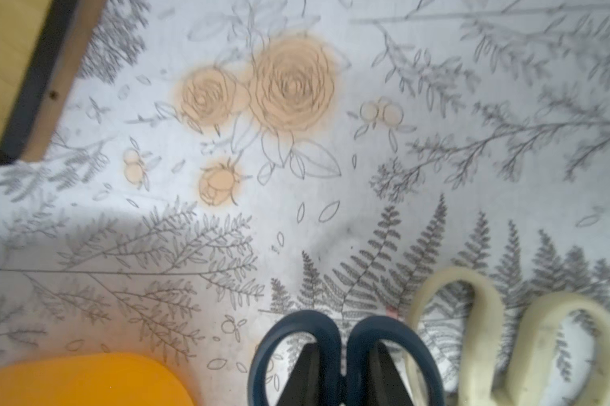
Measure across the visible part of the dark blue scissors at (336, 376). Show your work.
Actual size ≈ 6.5 cm
Edges: (249, 376), (440, 376)
Apparent size = 440 − 249 = 191 px
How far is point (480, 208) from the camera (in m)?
0.12
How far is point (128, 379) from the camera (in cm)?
11.3
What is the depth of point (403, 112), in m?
0.12
